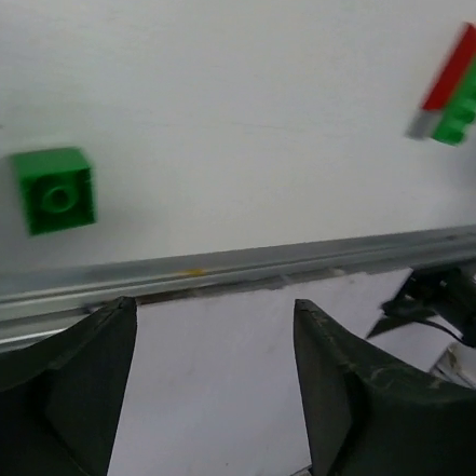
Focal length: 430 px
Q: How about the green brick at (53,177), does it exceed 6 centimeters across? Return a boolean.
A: false
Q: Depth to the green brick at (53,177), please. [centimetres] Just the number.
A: 18.7
